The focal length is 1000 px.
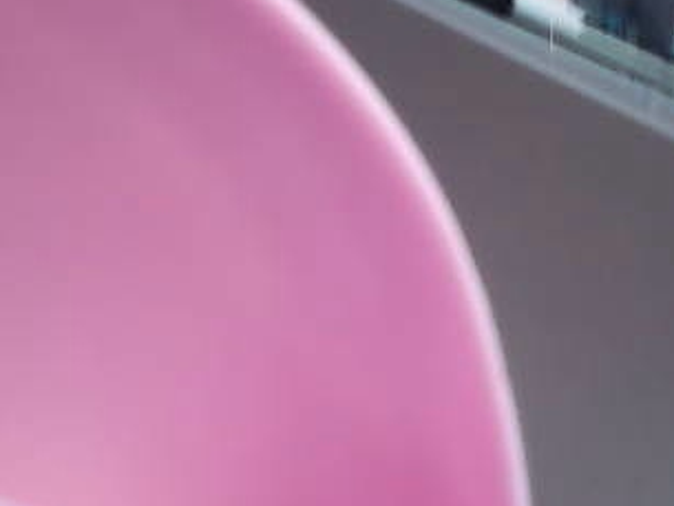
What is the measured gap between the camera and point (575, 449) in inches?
20.19

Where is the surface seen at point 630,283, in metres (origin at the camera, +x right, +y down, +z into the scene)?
(0.143, 0.014, 0.477)

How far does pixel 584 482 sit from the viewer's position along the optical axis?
0.517 metres

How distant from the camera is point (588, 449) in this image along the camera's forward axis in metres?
0.510

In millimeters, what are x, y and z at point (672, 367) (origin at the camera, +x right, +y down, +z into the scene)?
(167, 56, 482)

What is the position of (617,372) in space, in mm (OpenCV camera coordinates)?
(141, 60, 493)

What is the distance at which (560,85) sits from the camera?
1.516ft

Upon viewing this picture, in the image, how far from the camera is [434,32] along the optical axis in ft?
1.557

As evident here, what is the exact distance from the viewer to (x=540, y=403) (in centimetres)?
51.2

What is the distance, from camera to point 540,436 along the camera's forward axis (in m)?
0.517

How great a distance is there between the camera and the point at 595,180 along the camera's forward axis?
1.538ft

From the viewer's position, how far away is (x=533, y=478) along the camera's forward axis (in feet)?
1.726
